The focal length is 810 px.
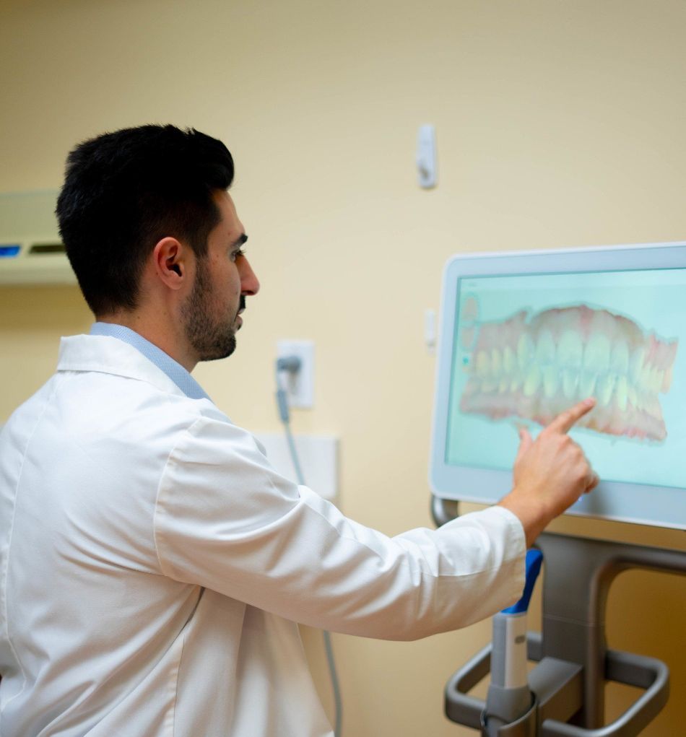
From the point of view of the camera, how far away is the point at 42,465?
2.96 ft

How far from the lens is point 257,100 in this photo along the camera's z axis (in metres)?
1.72

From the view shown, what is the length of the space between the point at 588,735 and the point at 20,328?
1559 mm

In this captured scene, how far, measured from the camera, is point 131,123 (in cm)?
184

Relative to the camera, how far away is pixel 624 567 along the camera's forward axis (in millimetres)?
1100

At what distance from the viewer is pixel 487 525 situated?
998mm

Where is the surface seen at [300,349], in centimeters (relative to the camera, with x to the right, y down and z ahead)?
(-9, -4, 171)

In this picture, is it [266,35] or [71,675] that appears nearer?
[71,675]

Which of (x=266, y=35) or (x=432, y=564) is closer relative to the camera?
(x=432, y=564)

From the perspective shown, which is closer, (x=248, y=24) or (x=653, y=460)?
(x=653, y=460)

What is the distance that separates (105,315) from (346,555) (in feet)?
1.44

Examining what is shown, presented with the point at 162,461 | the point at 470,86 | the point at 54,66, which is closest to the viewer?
the point at 162,461

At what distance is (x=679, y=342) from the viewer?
3.49 ft

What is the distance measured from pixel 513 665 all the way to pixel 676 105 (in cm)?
97

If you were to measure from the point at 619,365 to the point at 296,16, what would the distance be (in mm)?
1033

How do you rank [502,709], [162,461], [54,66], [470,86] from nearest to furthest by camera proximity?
1. [162,461]
2. [502,709]
3. [470,86]
4. [54,66]

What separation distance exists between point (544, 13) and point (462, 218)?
39 centimetres

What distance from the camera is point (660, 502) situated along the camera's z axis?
1047mm

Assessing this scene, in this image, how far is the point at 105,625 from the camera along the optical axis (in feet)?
2.82

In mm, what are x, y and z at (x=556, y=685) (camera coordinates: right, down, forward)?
(283, 420, 1076)

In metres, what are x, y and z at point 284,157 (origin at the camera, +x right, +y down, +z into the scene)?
(-0.12, -0.44, 1.71)

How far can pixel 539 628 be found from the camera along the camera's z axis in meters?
1.52

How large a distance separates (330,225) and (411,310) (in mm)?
250
